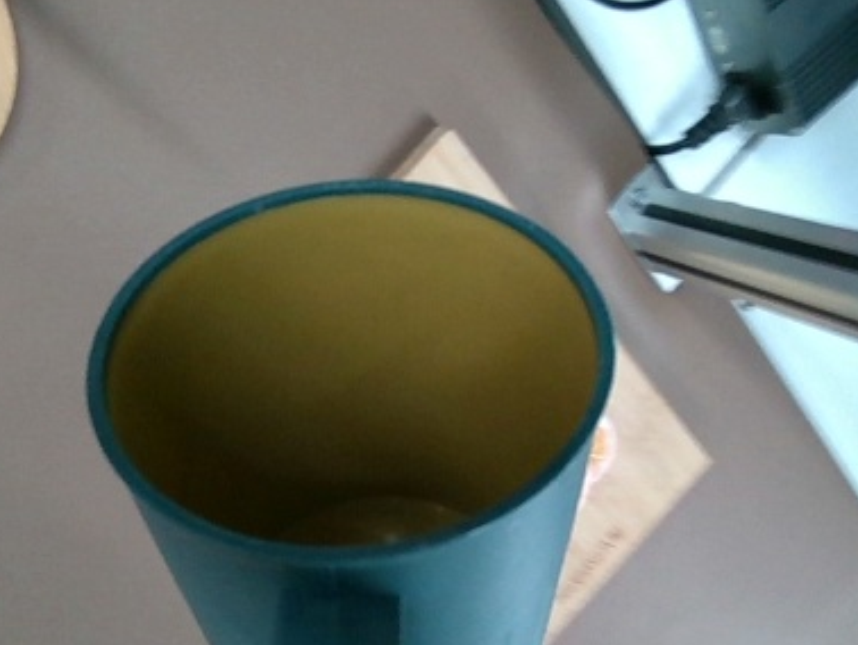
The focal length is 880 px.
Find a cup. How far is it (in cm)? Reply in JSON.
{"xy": [350, 382], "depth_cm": 19.6}
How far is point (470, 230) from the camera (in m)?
0.16
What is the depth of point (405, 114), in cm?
46.8
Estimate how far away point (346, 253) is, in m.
0.17
